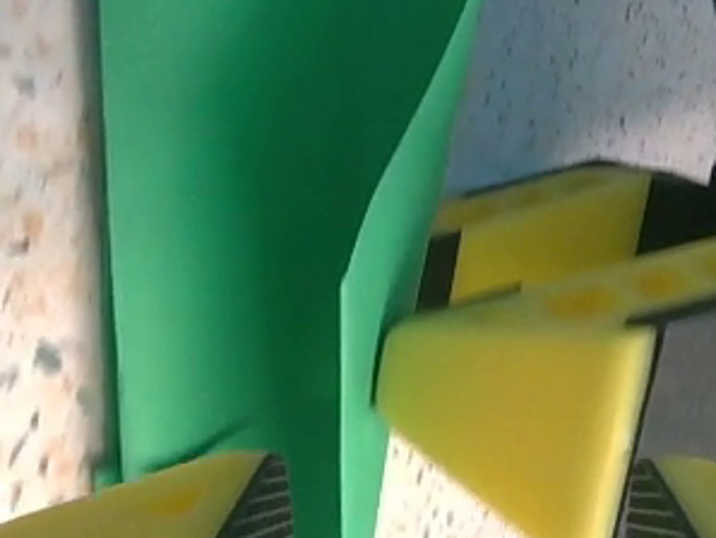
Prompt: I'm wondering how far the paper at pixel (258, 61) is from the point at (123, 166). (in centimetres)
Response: roughly 2.8 centimetres

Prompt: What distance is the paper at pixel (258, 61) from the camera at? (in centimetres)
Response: 14.4 centimetres.

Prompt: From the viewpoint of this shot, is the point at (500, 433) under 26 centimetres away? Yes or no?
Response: Yes

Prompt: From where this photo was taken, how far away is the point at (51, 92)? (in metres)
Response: Looks like 0.123 metres.

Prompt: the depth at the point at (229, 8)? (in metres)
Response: That's 0.138 metres.

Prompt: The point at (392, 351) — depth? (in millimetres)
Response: Estimated at 139 millimetres.

